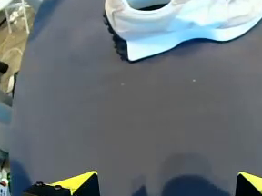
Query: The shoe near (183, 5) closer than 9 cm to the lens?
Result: No
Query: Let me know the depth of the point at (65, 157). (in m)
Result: Close to 0.279 m.
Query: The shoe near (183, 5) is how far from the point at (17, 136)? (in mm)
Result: Estimated: 364 mm.
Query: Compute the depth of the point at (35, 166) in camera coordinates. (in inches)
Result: Approximately 11.4 in.
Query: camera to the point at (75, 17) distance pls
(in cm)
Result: Estimated at 39.8 cm.
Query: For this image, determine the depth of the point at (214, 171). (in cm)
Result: It's about 21.3 cm away.
